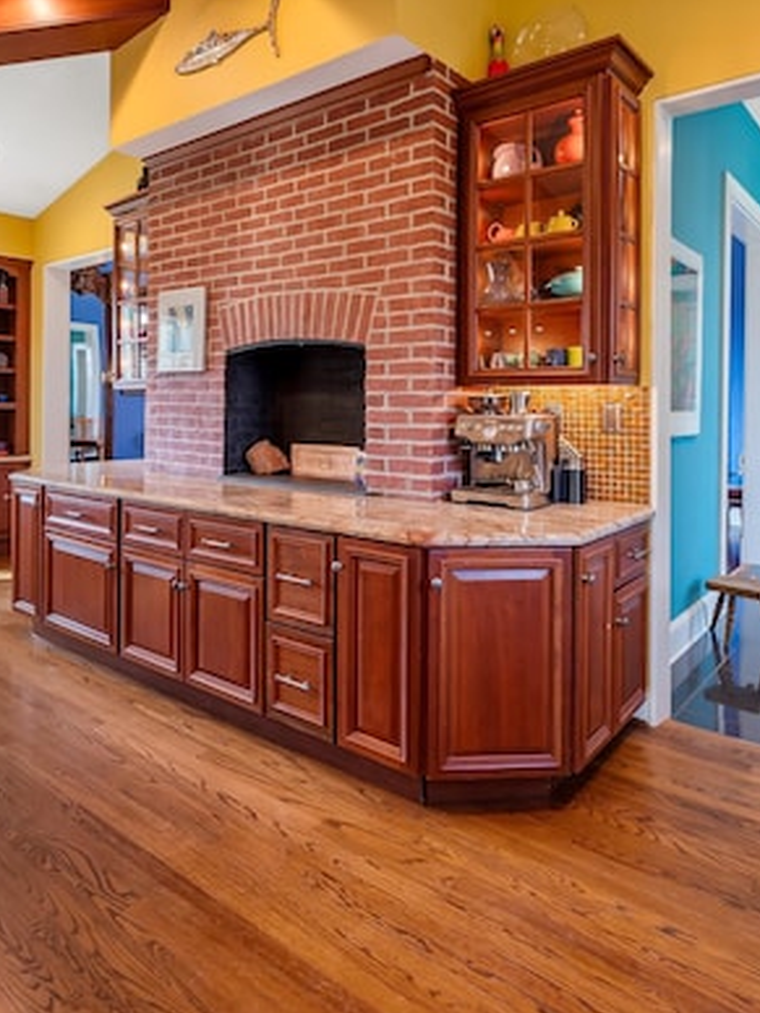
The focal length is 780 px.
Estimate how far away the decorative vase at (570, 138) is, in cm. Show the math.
Edges: (574, 109), (572, 164)
Physical size ≈ 20.4 cm
Size in the image = √((574 - 572)² + (164 - 109)²) = 55 px
Distance from the camera = focal length · physical size / size in the image = 780 · 20.4 / 55 = 289.3 cm
